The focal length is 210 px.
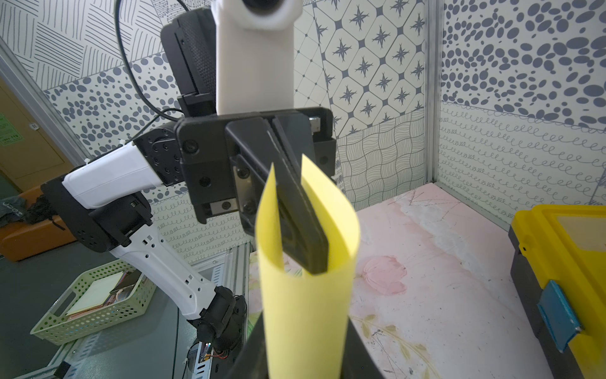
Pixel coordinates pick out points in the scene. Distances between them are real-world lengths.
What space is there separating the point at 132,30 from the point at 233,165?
59.4 cm

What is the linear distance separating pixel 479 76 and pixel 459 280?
18.44 inches

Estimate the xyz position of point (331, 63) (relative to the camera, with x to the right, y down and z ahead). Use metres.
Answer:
(0.089, -0.318, 0.594)

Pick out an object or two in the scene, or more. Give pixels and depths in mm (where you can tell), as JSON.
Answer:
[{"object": "green basket", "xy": [95, 302], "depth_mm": 691}, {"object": "paper", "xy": [305, 311]}]

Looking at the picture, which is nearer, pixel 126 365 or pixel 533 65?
pixel 533 65

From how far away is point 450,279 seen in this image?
49.4 cm

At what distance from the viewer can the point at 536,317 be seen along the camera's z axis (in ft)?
1.19

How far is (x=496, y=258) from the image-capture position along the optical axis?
501 millimetres

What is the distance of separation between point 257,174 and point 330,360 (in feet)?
0.23

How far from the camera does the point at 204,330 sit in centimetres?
45.1

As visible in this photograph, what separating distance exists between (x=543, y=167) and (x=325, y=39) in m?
0.58

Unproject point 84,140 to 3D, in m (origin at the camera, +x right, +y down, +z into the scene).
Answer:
(-0.574, -0.109, 0.561)

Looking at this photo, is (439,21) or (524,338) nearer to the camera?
(524,338)

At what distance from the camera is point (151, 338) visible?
578 millimetres

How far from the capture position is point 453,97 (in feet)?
2.05

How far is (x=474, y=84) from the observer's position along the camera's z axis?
55.1cm

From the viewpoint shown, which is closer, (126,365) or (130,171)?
(130,171)

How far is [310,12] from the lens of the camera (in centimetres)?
53.2
